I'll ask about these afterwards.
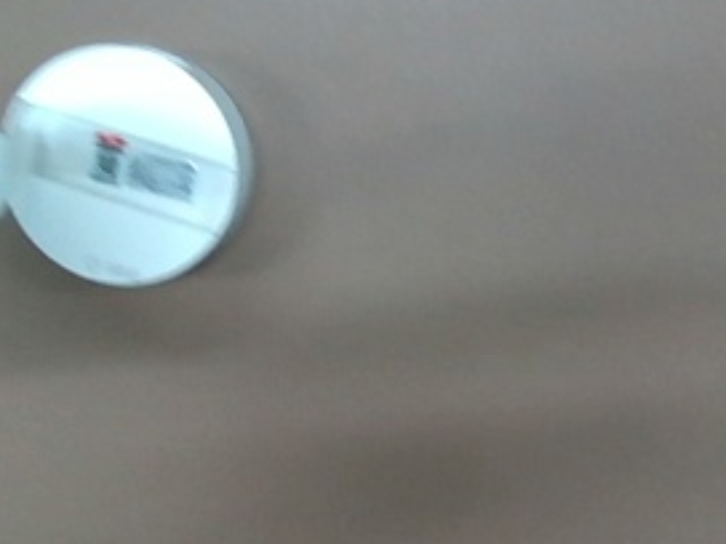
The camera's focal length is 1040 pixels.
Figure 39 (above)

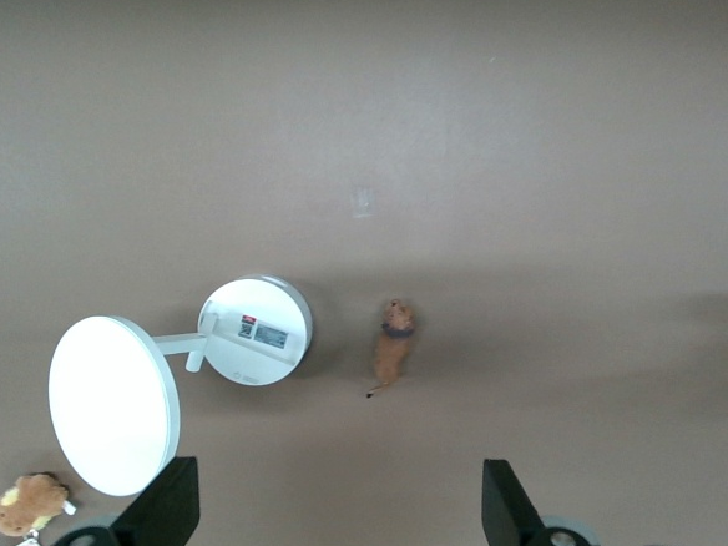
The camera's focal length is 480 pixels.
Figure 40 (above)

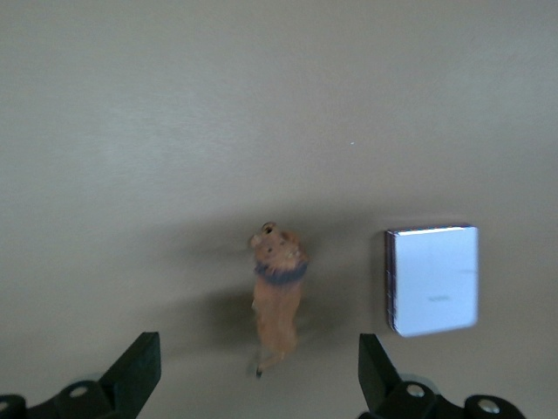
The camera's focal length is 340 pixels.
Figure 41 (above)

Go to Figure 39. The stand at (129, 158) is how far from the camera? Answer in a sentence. It's roughly 0.518 m from the lens.
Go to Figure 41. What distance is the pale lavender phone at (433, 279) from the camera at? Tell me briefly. Close to 0.264 m.
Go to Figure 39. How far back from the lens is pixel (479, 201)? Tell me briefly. 0.533 m from the camera.
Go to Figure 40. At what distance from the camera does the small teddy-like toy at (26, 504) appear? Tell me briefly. Estimated at 0.561 m.
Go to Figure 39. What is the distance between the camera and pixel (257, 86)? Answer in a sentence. It's 0.533 m away.
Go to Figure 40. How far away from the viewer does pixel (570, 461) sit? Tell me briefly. 0.545 m from the camera.
